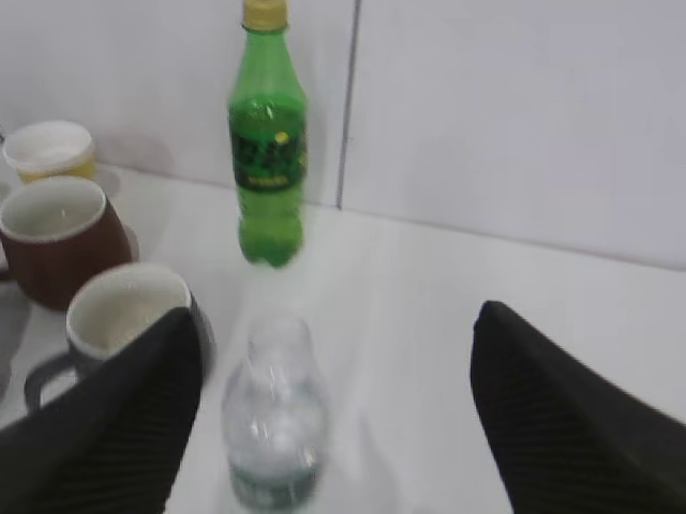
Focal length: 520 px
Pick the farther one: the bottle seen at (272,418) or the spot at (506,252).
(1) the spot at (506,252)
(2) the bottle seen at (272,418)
1

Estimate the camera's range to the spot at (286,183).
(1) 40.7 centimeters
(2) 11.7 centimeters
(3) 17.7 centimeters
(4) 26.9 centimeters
1

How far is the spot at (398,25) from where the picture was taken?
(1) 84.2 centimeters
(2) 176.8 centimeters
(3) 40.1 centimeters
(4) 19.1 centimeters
3

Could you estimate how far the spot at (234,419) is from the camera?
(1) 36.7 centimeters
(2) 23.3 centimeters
2

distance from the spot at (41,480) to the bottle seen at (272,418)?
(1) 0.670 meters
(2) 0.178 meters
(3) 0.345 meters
2

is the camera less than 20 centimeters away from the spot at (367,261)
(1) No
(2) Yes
1

